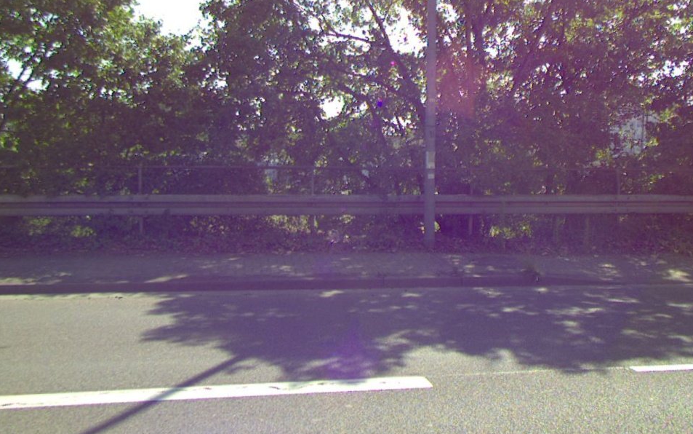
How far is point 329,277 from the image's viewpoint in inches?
352

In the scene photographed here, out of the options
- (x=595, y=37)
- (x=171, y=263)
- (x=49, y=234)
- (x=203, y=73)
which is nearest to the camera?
(x=171, y=263)

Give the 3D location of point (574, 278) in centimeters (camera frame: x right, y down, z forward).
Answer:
(295, 76, 940)

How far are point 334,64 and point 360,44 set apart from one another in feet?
5.18

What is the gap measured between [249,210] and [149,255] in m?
1.79

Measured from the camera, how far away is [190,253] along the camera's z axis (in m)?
10.5

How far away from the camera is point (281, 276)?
29.5 ft

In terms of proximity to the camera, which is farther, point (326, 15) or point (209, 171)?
point (326, 15)

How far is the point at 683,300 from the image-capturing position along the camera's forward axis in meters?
8.25

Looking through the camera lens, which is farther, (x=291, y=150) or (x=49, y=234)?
(x=291, y=150)

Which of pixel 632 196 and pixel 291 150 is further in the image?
pixel 291 150

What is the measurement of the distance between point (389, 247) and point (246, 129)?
3132 mm

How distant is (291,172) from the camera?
46.8ft

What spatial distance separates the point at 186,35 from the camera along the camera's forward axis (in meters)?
12.5

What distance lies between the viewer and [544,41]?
14681 mm

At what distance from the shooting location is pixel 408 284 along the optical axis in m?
9.05

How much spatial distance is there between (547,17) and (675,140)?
122 inches

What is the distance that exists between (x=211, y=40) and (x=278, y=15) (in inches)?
63.0

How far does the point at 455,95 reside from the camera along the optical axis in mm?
13010

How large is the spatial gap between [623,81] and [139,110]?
30.3 feet

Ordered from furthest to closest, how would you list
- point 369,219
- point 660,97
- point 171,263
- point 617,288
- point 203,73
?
point 660,97
point 369,219
point 203,73
point 171,263
point 617,288

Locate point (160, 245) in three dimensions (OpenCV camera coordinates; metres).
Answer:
(-2.76, 0.39, 10.76)

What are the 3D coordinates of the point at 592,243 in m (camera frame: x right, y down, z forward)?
(3.91, 0.41, 11.50)
